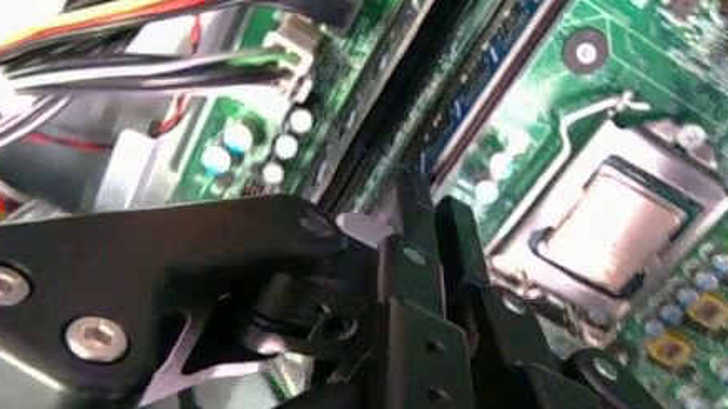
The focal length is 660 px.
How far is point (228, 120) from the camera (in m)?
0.187
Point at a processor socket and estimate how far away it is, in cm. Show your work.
Pixel: (604, 228)
Endpoints: (543, 297), (676, 148)
Size in pixels = sqrt((676 - 543)^2 + (297 - 148)^2) = 200 px
Real size: about 5.9 cm
Distance = focal length * real size / size in pixels = 660 * 5.9 / 200 = 19.5 cm
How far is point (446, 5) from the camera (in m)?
0.165
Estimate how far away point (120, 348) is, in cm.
7.3
